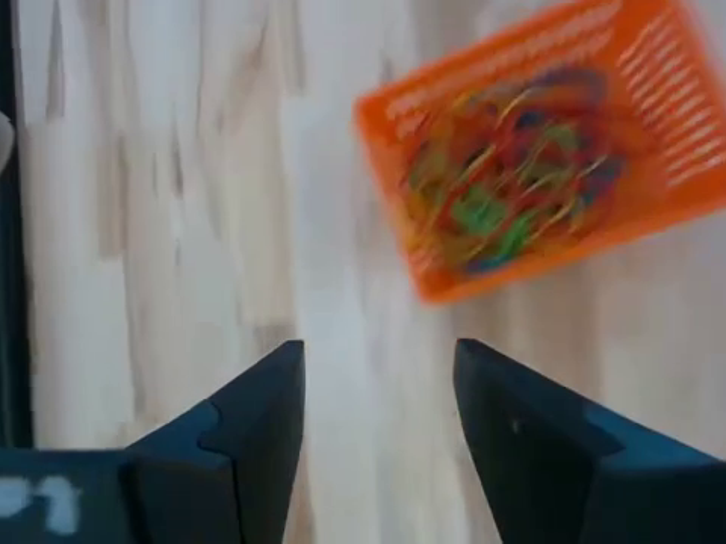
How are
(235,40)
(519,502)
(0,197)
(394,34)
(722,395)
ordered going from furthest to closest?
(0,197) > (235,40) > (394,34) > (722,395) > (519,502)

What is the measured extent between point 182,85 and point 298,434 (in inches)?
12.66

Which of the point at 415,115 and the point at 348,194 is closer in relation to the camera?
the point at 415,115

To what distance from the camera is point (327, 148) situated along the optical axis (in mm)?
317

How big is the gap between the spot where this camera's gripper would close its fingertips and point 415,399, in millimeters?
196

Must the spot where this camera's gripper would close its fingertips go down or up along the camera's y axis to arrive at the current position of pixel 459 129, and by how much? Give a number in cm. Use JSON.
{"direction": "up", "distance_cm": 9.9}

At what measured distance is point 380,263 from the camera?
1.000 feet

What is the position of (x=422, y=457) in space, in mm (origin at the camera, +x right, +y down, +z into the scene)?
(36, 111, 293)

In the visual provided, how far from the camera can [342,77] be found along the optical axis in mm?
316

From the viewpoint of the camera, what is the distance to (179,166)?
0.34 meters

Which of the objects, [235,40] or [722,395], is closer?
[722,395]

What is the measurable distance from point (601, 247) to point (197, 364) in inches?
10.13

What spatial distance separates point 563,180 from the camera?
26.3 centimetres

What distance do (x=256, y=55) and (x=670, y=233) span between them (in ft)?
0.91

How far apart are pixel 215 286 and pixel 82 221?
0.411 ft

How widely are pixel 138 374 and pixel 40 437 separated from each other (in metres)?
0.10

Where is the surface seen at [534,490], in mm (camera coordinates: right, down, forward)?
(25, 32, 73)

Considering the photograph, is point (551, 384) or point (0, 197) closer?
point (551, 384)

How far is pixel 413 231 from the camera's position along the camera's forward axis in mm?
256

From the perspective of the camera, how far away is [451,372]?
292 mm

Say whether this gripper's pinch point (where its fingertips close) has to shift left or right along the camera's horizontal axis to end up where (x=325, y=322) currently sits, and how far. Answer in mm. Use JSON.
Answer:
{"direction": "left", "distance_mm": 28}

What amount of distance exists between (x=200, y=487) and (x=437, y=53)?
30.6 cm

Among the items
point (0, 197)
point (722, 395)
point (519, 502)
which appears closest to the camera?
point (519, 502)

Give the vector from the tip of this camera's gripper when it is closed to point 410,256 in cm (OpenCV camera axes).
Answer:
(1.9, -2.8, 13.3)

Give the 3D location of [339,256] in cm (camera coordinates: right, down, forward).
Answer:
(-1.5, -1.0, 31.1)

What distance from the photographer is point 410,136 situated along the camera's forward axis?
286mm

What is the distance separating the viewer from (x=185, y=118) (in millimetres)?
343
